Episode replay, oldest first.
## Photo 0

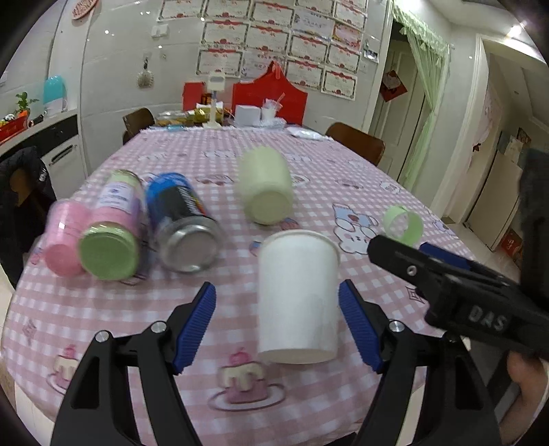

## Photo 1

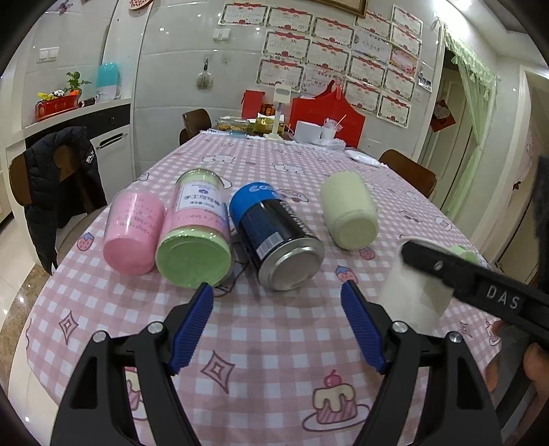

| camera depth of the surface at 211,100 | 109.3 centimeters |
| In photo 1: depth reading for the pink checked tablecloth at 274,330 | 16.4 centimeters |
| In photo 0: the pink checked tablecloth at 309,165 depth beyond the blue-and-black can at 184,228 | 36.0 centimeters |
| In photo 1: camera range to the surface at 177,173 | 38.4 centimeters |
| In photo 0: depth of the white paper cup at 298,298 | 13.1 centimeters |
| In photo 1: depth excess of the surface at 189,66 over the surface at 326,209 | 65.7 centimeters |
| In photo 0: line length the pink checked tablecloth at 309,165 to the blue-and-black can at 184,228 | 42.7 centimeters |
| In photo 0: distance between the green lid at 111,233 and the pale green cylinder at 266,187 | 17.1 centimeters |
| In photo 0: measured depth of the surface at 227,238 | 24.9 centimeters |
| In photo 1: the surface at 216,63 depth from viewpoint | 95.1 centimeters |
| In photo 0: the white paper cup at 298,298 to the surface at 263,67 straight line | 137.4 centimeters |
